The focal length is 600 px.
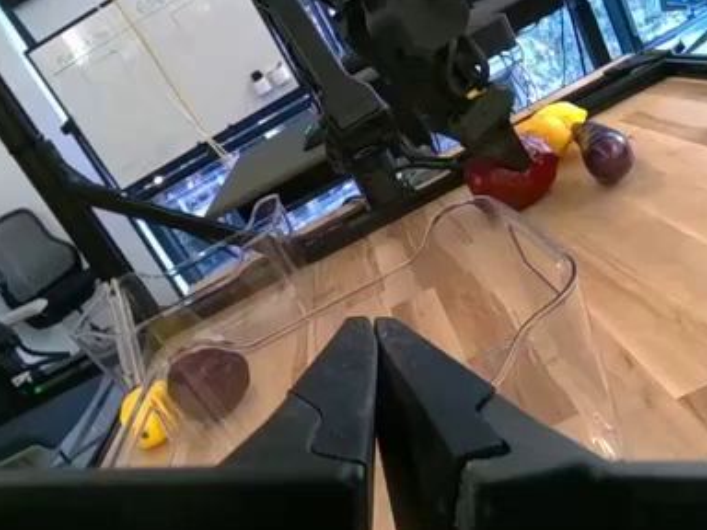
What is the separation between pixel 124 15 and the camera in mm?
3013

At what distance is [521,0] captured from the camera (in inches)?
39.44

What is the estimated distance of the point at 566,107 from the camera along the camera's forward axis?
68.8 cm

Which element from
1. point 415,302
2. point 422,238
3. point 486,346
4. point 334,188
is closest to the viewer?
point 486,346

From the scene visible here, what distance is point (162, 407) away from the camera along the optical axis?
1.781ft

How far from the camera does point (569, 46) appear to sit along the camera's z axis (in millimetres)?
2546

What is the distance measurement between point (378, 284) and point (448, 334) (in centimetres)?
15.9

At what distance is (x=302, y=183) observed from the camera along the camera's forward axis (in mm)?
1065

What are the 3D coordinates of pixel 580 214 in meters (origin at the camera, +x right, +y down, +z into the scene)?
(0.200, -0.045, 0.537)

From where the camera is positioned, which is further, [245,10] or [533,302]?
[245,10]

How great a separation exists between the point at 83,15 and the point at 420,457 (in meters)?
3.606

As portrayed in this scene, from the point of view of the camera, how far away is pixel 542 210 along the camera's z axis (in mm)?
582

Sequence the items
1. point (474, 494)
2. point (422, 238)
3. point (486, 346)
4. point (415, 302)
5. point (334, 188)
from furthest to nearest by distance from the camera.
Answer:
point (334, 188) → point (422, 238) → point (415, 302) → point (486, 346) → point (474, 494)

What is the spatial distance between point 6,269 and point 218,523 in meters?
3.907

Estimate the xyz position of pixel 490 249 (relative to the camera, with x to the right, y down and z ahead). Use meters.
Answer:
(0.126, -0.015, 0.561)

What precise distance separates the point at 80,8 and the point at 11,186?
3.568ft

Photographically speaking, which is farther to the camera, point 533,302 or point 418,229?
point 418,229

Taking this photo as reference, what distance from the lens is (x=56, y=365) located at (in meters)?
0.860

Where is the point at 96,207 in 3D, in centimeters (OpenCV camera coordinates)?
(-32.2, -7.3, 73.1)

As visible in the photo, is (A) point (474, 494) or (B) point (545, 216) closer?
(A) point (474, 494)

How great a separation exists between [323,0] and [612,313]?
0.350m

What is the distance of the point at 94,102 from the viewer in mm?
3154

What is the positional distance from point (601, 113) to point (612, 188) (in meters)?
0.230
